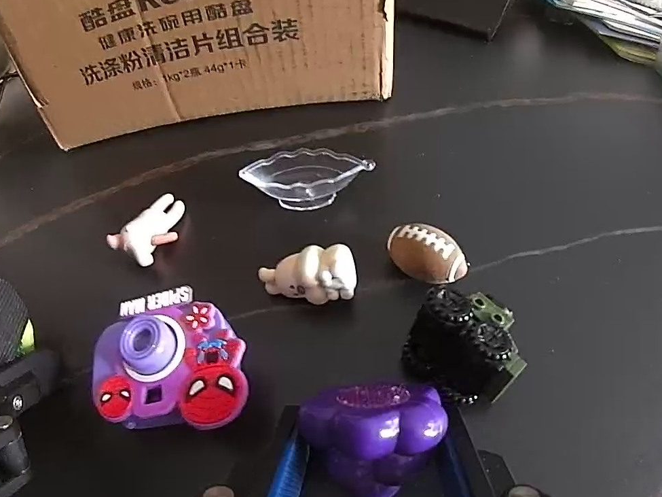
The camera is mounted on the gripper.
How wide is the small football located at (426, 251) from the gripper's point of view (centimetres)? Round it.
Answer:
2 centimetres
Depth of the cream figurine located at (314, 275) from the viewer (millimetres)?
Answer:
Close to 144 millimetres.
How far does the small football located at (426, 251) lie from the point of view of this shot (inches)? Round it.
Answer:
Close to 6 inches.
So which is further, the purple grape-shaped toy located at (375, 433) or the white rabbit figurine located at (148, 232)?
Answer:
The white rabbit figurine sits farther back.
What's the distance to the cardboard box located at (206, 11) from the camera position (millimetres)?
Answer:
162 millimetres from the camera.
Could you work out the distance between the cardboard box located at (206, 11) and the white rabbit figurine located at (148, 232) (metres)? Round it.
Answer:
Around 0.12 metres.
